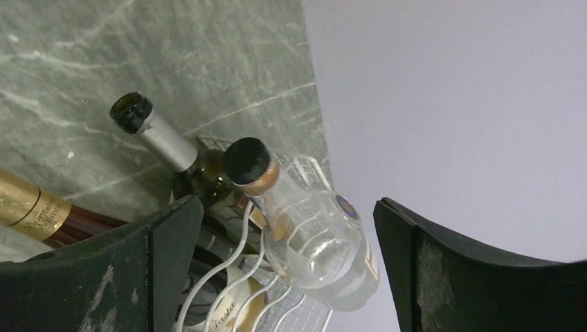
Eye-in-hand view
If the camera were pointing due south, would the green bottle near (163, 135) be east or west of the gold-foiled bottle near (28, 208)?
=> west
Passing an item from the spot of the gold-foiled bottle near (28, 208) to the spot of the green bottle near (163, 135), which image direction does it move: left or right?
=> right
